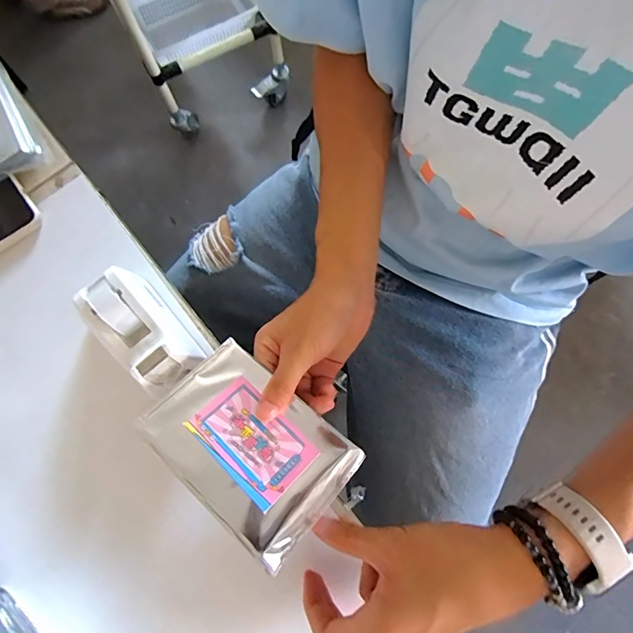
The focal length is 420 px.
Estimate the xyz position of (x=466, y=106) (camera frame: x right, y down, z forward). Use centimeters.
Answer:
(9.7, -13.7, 27.5)

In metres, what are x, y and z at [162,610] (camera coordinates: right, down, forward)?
(-0.120, 0.229, 0.329)

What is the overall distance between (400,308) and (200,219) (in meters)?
0.992

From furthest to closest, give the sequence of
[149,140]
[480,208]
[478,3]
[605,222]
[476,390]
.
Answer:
[149,140]
[476,390]
[480,208]
[605,222]
[478,3]

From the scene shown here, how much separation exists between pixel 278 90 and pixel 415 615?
1.394m

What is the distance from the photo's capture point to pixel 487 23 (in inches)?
8.70

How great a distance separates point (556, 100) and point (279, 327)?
23.4cm

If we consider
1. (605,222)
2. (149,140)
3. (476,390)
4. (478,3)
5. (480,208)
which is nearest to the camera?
(478,3)

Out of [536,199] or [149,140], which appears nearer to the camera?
[536,199]

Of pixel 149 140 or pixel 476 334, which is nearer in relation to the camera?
pixel 476 334

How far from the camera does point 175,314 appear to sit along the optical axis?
391mm

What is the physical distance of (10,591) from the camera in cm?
33.9

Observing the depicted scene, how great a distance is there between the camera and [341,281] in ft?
1.084

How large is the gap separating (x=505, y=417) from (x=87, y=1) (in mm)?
1952

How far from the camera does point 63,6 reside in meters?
1.517

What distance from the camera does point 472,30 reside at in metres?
0.231

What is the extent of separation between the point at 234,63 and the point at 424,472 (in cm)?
148.0

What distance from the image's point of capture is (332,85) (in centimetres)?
35.4

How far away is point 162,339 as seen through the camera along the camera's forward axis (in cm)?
34.8

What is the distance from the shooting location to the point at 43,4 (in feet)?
4.908

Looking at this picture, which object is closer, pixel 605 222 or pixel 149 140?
pixel 605 222

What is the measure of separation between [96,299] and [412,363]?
292 mm

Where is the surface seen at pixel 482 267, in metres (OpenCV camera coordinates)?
(0.151, -0.045, 0.386)
